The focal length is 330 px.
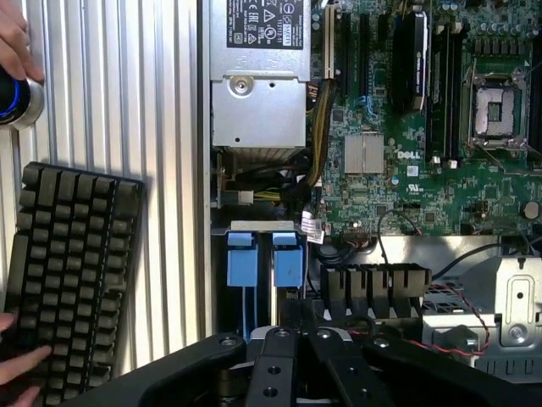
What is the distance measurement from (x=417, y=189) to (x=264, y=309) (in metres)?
0.229

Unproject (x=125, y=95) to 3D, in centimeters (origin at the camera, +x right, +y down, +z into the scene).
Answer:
(-16.7, -12.9, 38.1)

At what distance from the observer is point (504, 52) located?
374 millimetres

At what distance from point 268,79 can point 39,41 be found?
0.316 meters

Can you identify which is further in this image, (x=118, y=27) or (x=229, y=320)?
(x=118, y=27)

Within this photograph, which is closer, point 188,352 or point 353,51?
point 188,352

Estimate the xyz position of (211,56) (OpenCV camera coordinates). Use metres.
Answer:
(-0.039, -0.099, 0.217)

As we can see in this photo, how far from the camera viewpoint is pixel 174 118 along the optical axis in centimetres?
38.5

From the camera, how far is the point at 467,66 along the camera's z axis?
0.376 m

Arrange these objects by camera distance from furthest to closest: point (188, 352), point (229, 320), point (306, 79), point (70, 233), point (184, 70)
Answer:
1. point (184, 70)
2. point (70, 233)
3. point (229, 320)
4. point (306, 79)
5. point (188, 352)

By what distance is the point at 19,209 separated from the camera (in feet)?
1.156

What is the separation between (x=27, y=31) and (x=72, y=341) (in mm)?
348

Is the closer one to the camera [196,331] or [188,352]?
[188,352]

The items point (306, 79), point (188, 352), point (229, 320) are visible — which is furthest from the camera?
point (229, 320)

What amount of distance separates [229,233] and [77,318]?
24.4 centimetres

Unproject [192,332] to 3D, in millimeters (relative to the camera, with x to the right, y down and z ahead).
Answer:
(-94, 152, 402)

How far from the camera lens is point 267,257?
0.260 m

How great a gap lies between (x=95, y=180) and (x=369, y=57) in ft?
1.081

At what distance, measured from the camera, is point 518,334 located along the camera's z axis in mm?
315

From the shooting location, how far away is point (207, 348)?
9.8cm

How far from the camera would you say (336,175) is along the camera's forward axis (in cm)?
37.7

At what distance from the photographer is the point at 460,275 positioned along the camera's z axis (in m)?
0.361

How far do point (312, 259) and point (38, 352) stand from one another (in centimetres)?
31.4
